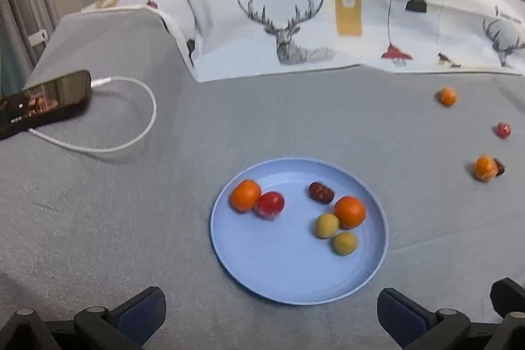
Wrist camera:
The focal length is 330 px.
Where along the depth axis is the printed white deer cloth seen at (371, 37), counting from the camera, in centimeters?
About 64.8 centimeters.
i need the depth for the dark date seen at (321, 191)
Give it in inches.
That's 15.4 inches.
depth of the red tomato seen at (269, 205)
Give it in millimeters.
Somewhere near 367 millimeters.
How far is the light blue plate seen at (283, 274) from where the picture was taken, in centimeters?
Close to 33.9 centimeters.
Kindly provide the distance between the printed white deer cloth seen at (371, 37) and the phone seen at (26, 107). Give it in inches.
roughly 26.9 inches
